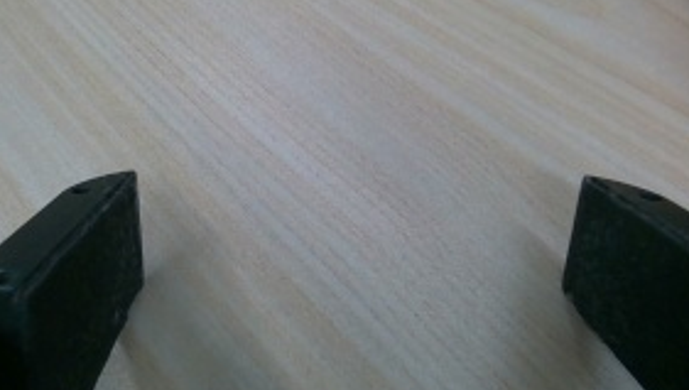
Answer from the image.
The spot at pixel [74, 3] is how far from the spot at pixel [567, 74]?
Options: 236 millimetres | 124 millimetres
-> 124 millimetres
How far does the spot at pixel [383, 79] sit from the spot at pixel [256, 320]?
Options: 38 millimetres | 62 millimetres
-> 62 millimetres
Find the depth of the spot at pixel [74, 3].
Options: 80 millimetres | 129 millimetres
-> 129 millimetres
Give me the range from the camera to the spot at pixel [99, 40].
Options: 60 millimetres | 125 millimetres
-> 125 millimetres
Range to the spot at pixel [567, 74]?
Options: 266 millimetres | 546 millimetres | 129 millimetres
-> 129 millimetres
